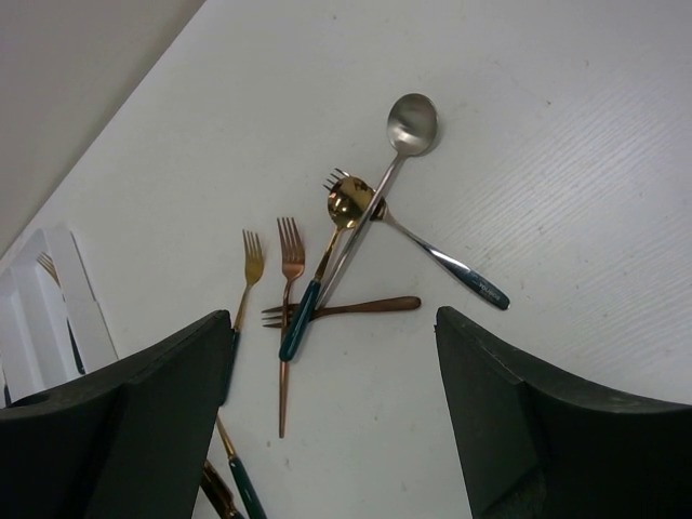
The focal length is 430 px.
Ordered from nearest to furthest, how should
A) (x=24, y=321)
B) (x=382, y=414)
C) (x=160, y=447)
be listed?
1. (x=160, y=447)
2. (x=382, y=414)
3. (x=24, y=321)

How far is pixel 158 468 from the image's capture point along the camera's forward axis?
0.301 feet

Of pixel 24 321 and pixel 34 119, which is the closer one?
pixel 34 119

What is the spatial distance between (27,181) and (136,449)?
0.70 metres

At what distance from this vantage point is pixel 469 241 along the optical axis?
35.0 centimetres

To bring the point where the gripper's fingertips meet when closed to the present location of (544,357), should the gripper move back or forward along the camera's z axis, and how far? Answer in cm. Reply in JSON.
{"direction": "forward", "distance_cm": 16.8}

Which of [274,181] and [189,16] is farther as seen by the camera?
[189,16]

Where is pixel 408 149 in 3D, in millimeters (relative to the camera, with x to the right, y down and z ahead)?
(52, -98, 371)

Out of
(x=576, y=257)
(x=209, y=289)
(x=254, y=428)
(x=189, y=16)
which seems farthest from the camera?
(x=189, y=16)

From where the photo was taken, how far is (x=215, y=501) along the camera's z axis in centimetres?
44.8

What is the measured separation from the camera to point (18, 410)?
6.8 cm

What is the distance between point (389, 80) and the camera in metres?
0.40

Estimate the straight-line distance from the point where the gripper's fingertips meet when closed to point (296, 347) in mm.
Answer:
269

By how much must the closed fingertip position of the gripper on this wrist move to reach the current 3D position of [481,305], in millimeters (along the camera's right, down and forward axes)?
(112, 15, 192)

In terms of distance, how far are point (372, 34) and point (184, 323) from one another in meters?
0.37

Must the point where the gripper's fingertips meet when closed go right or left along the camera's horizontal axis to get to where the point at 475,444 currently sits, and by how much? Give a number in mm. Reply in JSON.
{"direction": "right", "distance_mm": 36}

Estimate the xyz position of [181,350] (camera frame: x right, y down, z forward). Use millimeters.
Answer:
(-41, 22, 104)

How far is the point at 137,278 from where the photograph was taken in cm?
53.8

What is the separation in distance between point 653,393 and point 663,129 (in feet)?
0.60

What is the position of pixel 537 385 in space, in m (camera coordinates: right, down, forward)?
(0.035, 0.023, 0.078)

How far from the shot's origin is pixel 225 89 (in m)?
0.49

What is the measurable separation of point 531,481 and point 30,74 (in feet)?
2.11

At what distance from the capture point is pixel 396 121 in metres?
0.37

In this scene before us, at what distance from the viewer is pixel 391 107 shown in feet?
1.22

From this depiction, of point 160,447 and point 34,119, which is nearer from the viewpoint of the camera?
point 160,447

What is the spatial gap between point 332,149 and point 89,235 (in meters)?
0.40

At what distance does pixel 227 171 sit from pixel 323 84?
0.14 meters
